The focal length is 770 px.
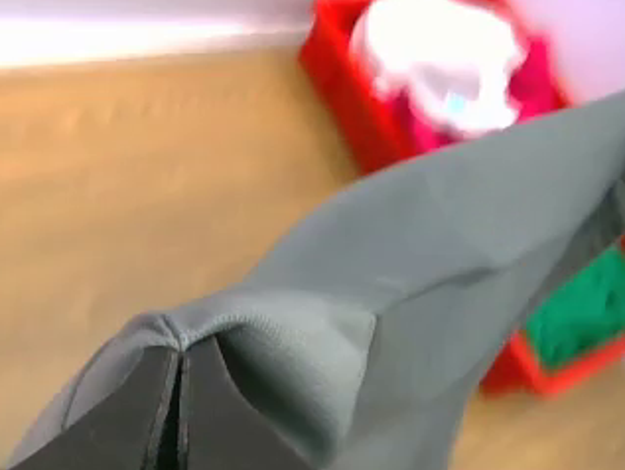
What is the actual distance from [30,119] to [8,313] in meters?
0.18

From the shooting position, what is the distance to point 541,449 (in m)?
0.75

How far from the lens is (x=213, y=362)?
0.394 ft

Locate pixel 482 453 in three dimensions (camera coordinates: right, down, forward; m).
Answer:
(0.150, 0.195, 0.710)

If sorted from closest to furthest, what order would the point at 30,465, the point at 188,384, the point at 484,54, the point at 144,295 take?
the point at 30,465 < the point at 188,384 < the point at 144,295 < the point at 484,54

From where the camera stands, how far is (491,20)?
87.4 cm

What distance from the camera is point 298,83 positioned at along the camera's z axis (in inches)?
32.06

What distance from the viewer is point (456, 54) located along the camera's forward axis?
749 millimetres

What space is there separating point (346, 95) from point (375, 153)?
0.07m

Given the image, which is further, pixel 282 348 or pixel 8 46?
pixel 8 46

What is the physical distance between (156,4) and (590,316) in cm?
51.9

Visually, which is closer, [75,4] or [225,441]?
[225,441]

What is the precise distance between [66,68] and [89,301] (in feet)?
0.74

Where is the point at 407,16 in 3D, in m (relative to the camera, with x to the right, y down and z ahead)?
(0.091, -0.215, 0.783)

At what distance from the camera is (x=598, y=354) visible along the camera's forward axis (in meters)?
0.73

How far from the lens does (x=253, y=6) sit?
0.80 meters

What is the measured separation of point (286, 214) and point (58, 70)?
0.805 ft

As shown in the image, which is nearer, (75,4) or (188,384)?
(188,384)

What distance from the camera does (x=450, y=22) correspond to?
31.96 inches

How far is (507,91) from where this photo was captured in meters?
0.93

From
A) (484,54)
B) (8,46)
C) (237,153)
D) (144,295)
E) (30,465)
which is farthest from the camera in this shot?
(484,54)

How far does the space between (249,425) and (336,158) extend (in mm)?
706

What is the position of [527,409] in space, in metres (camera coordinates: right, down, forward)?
(0.203, 0.167, 0.763)
